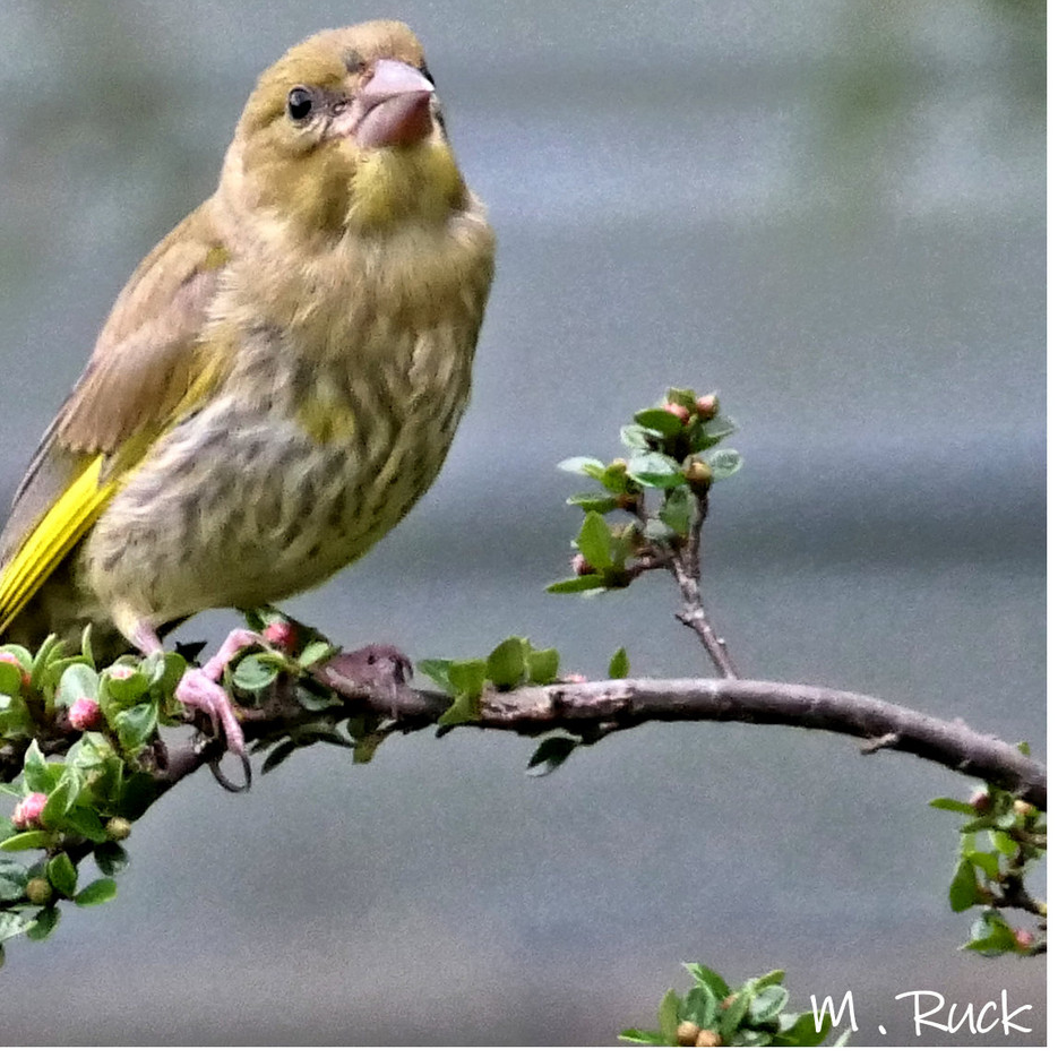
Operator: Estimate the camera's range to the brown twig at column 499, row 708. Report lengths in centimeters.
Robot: 37.2 centimeters
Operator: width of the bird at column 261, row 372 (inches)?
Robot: 2.3 inches
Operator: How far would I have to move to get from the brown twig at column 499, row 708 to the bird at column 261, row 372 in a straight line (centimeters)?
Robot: 9.3 centimeters
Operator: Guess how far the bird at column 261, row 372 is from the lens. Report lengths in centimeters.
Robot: 44.7 centimeters
